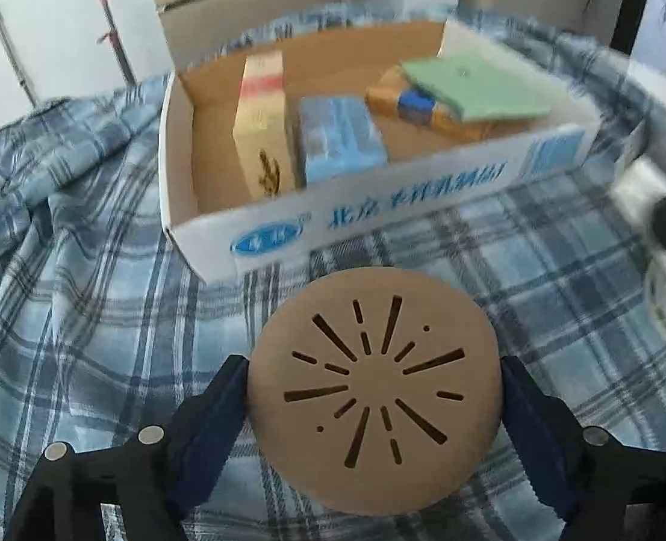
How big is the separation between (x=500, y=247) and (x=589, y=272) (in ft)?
0.161

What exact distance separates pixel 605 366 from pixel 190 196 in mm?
219

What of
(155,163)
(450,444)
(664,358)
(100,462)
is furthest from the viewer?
(155,163)

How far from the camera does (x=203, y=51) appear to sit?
2.855ft

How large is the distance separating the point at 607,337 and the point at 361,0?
1612 millimetres

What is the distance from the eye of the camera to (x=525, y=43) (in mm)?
265

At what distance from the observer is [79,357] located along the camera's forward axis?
13.2cm

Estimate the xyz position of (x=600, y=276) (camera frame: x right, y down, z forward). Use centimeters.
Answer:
(13.2, 0.4, 14.9)

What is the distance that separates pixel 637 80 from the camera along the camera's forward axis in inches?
11.25

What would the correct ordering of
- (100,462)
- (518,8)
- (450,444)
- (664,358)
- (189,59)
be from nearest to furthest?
(100,462), (450,444), (664,358), (189,59), (518,8)

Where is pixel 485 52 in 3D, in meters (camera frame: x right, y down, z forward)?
(0.116, -0.173, 0.237)

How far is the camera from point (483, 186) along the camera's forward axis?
17.5 cm

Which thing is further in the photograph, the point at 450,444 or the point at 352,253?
the point at 352,253

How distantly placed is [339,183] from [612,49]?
2136 mm

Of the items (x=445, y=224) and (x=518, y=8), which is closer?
(x=445, y=224)

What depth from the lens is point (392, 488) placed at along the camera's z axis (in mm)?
88

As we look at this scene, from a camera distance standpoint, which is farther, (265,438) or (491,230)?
(491,230)

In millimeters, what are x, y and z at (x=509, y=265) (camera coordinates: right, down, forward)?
(82, -2, 159)

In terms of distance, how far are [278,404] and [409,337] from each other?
0.045 metres

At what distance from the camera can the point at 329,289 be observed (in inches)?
4.75

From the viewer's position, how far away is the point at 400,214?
17.1 centimetres

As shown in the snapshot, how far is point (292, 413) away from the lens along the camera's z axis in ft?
0.337

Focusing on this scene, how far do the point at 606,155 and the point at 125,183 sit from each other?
33.4 centimetres
